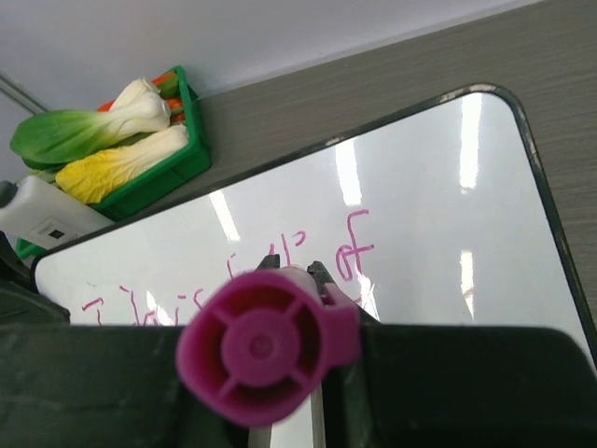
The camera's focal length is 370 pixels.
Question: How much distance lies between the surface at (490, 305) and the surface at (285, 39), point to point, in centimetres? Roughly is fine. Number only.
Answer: 54

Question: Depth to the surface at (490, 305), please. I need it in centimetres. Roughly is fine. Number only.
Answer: 22

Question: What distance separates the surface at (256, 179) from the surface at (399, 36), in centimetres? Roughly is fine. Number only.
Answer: 42

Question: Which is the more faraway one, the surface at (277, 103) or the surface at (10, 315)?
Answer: surface at (277, 103)

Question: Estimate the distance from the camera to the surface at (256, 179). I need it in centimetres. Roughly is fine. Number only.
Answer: 26

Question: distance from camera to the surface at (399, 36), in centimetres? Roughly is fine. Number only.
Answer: 55

